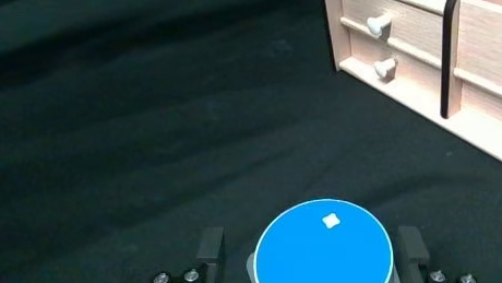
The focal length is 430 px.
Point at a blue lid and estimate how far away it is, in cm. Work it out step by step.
Pixel: (323, 257)
Opposite edges: (254, 260), (392, 260)
Size in pixels = 392 − 254 = 138 px
Real size ≈ 4.8 cm
Depth = focal length × real size / size in pixels = 430 × 4.8 / 138 = 15.0 cm
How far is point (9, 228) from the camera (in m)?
0.28
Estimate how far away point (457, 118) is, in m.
0.28
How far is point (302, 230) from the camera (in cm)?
15.5
